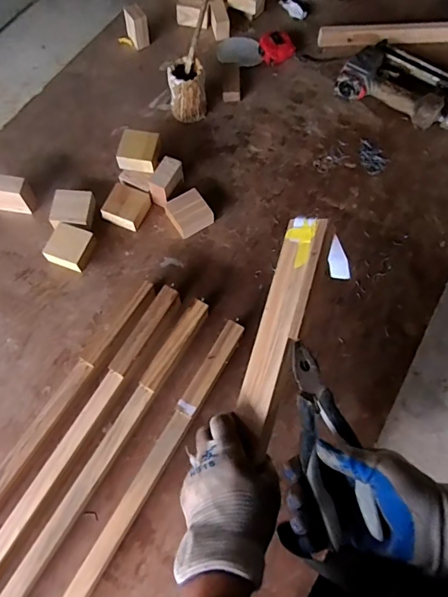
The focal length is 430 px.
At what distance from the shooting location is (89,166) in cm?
76.9

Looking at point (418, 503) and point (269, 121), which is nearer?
point (418, 503)

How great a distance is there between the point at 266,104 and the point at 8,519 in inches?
31.31

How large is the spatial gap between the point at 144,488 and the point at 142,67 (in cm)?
76.2

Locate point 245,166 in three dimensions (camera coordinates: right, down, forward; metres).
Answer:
(0.039, -0.240, 0.784)

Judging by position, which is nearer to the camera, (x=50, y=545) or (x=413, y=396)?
(x=50, y=545)

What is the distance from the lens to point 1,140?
77.3 cm

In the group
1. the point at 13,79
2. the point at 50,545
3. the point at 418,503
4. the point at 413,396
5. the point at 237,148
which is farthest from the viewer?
the point at 13,79

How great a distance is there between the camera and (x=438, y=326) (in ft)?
4.65

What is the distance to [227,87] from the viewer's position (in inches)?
32.10

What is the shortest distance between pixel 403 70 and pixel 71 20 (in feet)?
5.50

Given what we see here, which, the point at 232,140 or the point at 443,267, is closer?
the point at 443,267

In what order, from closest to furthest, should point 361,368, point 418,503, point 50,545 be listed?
point 418,503 → point 50,545 → point 361,368

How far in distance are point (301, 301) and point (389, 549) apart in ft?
0.84

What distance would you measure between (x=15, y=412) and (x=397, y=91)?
33.15 inches

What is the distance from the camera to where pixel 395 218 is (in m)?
0.74

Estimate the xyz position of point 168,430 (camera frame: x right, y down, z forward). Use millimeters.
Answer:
(-75, 178, 581)

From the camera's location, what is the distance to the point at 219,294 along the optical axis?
27.42 inches

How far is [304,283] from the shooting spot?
1.614 ft

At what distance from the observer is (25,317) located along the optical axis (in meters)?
0.67

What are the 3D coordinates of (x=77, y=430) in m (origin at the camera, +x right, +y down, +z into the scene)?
(-0.195, 0.175, 0.573)

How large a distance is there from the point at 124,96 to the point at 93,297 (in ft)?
1.33

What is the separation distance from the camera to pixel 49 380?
0.64 m
